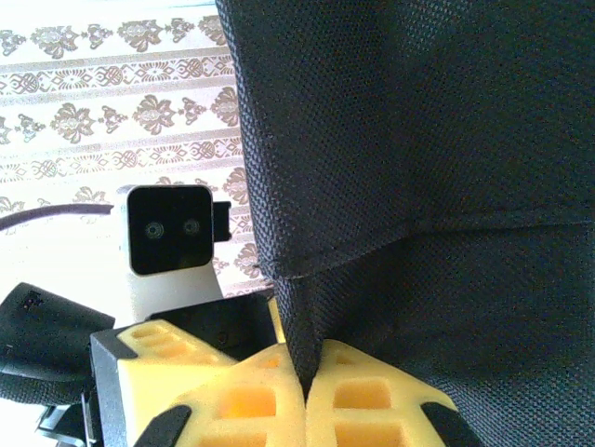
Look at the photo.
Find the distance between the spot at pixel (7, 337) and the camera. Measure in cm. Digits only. 18
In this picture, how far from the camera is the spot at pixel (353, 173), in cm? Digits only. 8
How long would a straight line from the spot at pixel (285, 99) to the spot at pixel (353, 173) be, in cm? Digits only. 2
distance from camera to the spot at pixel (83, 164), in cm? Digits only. 63
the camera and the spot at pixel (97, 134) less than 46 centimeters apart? Nope.
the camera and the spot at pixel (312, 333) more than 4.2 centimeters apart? Yep.
